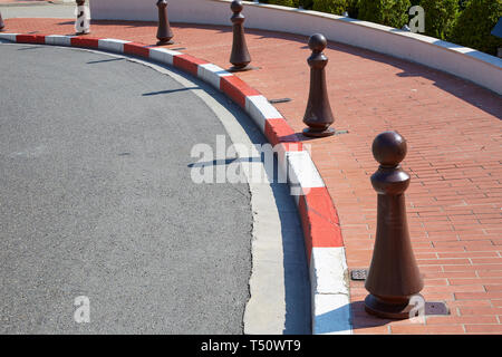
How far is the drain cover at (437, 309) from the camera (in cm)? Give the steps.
Opposite edges: (424, 310), (450, 310)
Actual size ≈ 13.4 cm
Size in the image = 450 - 424 = 26 px
Focal length ≈ 680 px
Distance from the camera = focal length * actual size / size in the image = 680 * 13.4 / 26 = 350.5 cm
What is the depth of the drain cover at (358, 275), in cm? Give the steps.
Opposite edges: (350, 274), (367, 274)
Actual size ≈ 10.2 cm
Size in the image = 367 - 350 = 17 px
Distance from the camera = focal length * actual size / size in the image = 680 * 10.2 / 17 = 408.0 cm
